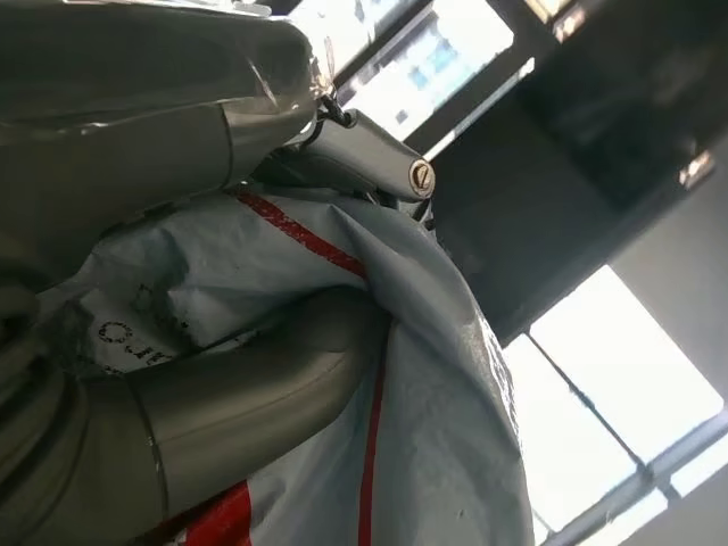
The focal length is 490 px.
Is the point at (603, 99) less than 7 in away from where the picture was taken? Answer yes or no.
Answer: no
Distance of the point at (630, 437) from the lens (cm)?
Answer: roughly 227 cm
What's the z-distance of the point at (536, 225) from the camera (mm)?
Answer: roughly 369 mm
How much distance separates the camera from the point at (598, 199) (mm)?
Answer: roughly 361 mm
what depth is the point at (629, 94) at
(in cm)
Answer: roughly 36 cm
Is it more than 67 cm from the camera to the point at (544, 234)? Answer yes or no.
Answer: no
